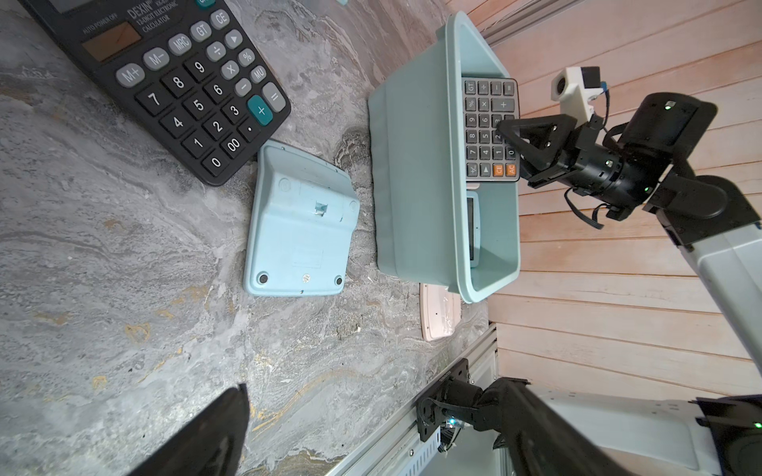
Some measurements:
Input: Is a 7 cm forward movement of the gripper going to undershoot the black calculator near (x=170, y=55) with the fingertips?
Output: yes
Input: Horizontally, relative to the pale teal storage box near (x=416, y=103), is the black calculator left or right in the picture?
Output: left
Input: Depth check: is the pale teal storage box near (x=416, y=103) closer to or farther from the camera than the black calculator is? Answer closer or farther.
Output: farther
Input: To move toward the black calculator, should the gripper go up or down in the image?
Output: up
